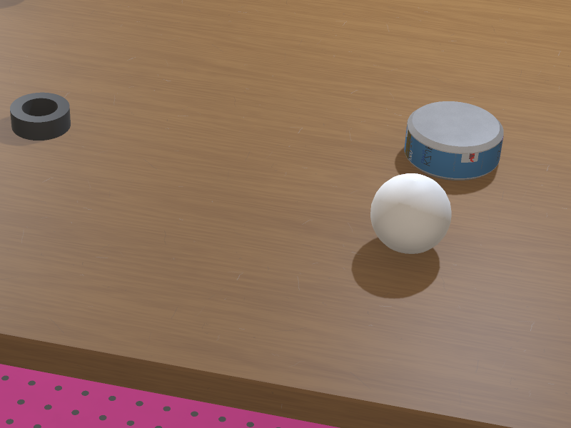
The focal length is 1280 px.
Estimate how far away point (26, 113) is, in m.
1.159
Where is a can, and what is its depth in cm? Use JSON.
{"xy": [453, 140], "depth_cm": 109.8}
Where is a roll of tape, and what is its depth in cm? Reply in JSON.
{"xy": [40, 116], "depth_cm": 113.3}
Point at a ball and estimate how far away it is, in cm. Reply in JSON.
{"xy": [410, 213], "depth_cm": 97.9}
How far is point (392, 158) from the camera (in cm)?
113.6
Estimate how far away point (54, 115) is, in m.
1.136
